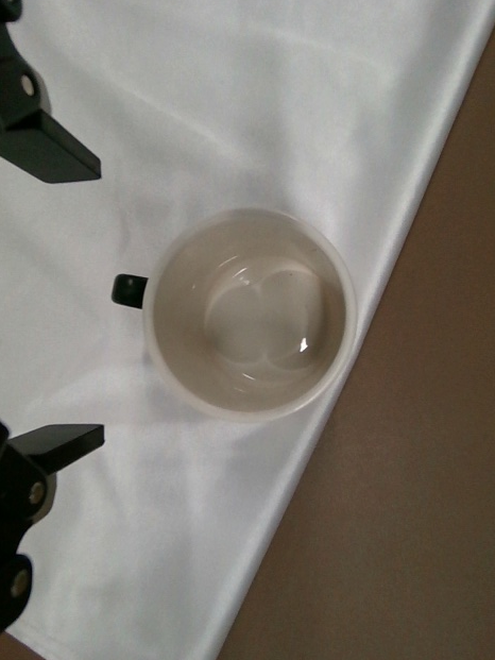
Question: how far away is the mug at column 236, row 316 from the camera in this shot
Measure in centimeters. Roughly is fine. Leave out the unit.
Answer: 26

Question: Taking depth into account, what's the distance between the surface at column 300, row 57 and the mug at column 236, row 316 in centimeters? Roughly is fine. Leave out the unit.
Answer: 17

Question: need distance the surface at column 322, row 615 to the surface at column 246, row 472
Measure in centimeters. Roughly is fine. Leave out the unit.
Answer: 10

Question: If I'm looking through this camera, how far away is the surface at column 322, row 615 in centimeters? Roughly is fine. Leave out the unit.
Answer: 25

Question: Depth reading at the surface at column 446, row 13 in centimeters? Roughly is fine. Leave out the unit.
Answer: 25

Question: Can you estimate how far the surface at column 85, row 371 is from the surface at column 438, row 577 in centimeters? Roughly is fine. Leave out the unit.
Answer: 26

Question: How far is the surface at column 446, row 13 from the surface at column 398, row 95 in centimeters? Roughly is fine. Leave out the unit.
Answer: 5

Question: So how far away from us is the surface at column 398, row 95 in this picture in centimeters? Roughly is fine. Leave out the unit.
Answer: 25

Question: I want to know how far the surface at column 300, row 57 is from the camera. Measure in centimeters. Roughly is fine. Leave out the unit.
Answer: 26

